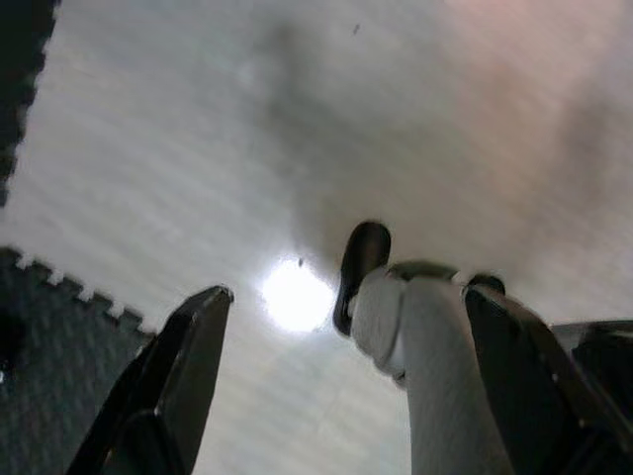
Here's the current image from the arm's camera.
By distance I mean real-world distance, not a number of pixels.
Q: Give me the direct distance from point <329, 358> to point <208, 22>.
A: 551 mm
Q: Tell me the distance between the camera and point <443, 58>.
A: 609 mm
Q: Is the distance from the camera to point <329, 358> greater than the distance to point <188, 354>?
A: yep
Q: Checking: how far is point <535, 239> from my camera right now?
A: 634 mm
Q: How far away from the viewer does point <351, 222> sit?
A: 626 mm
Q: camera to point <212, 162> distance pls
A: 613 mm
